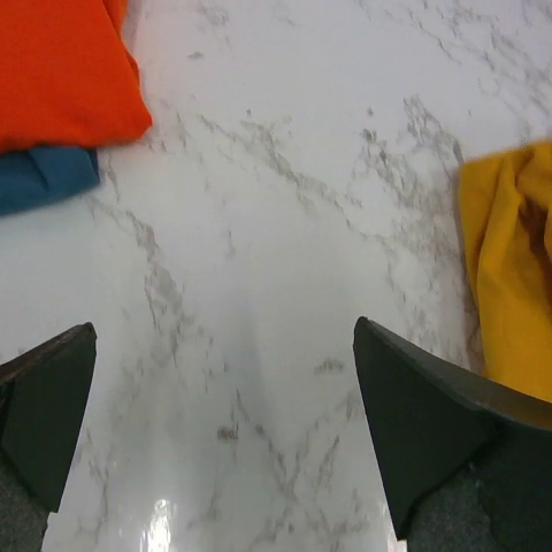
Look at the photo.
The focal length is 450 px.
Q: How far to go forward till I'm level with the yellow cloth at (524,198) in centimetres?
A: Approx. 9.5 cm
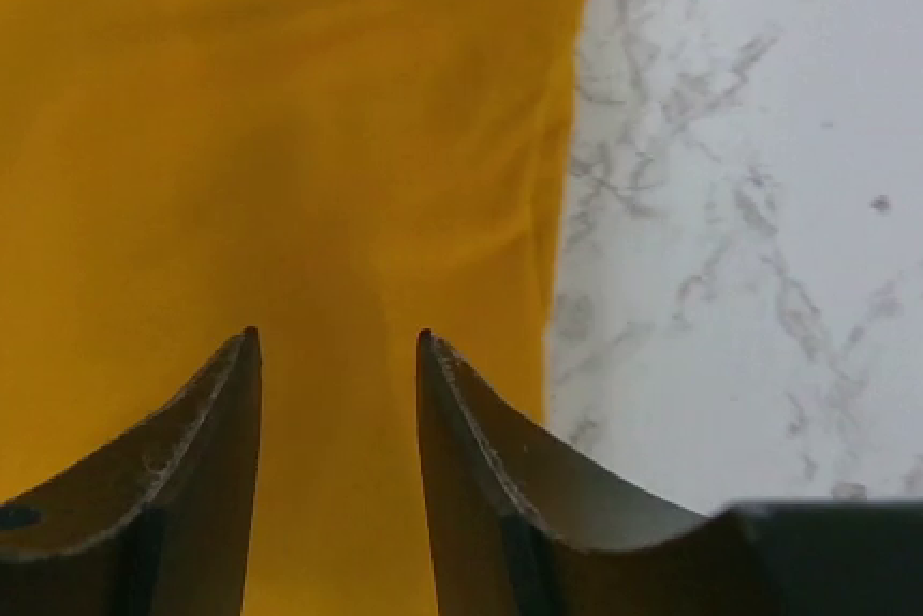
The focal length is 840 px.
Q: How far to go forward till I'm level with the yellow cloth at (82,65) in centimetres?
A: Approx. 5.1 cm
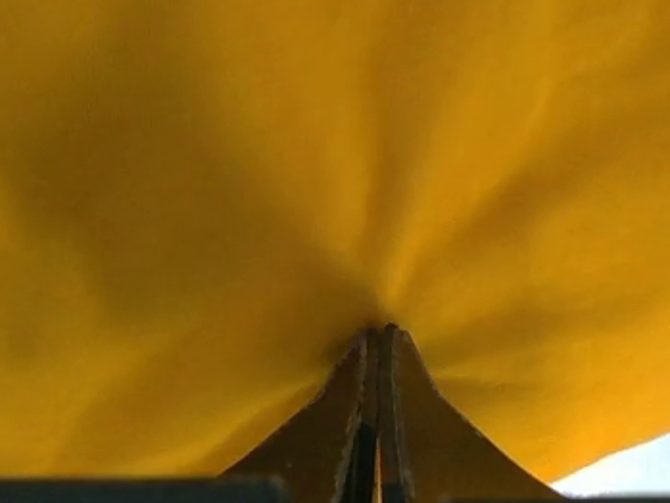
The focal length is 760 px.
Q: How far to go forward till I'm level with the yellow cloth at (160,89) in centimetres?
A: Approx. 2.6 cm
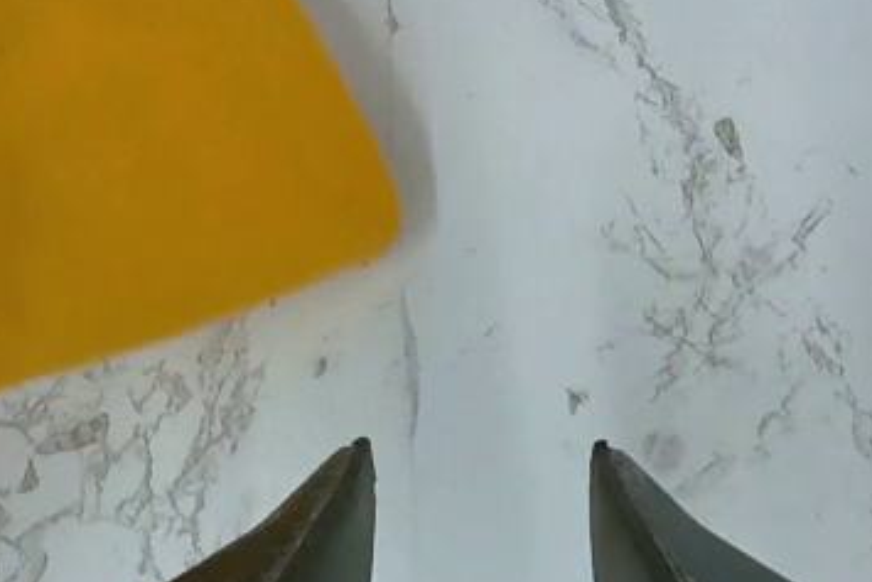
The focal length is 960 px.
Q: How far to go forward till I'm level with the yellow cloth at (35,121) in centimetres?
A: Approx. 15.9 cm
